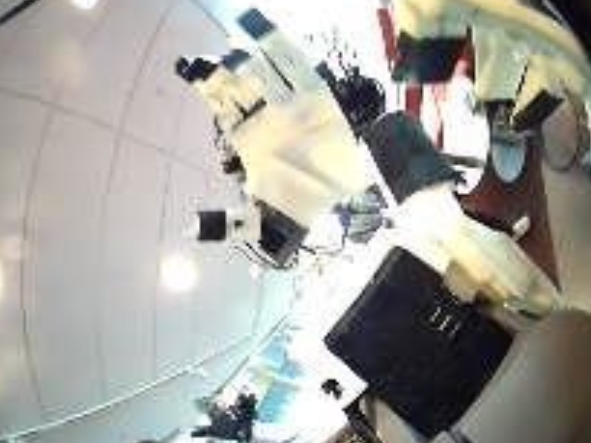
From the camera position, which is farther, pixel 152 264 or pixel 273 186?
pixel 152 264

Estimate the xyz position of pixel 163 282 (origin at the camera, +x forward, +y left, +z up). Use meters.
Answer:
(1.668, 1.171, -0.529)

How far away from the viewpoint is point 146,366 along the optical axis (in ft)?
4.535

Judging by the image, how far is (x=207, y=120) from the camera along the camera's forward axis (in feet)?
7.254

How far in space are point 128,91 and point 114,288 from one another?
1574 millimetres

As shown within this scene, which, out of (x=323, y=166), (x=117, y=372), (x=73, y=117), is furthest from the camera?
(x=117, y=372)

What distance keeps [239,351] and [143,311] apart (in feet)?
6.662

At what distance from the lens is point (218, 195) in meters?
2.432

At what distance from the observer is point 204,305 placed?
220.6cm

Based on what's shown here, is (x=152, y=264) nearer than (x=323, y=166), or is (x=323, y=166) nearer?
(x=323, y=166)

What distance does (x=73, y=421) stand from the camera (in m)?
0.604

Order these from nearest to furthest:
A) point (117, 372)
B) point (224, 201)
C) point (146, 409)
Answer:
1. point (117, 372)
2. point (146, 409)
3. point (224, 201)

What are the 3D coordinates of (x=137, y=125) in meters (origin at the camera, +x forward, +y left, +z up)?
(1.398, 1.192, 0.824)

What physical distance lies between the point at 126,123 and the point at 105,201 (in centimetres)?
64.2

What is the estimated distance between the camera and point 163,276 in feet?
5.480

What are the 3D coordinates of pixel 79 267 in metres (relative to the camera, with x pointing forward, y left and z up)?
(0.951, 1.381, -0.253)

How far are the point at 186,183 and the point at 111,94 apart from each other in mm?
1056

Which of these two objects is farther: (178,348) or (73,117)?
(178,348)

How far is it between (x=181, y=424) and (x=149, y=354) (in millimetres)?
1274

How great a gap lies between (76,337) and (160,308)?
2.637 ft

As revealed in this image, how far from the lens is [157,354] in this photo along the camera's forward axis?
5.015ft

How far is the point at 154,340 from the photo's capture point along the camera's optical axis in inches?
59.75

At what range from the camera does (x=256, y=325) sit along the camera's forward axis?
349.2cm
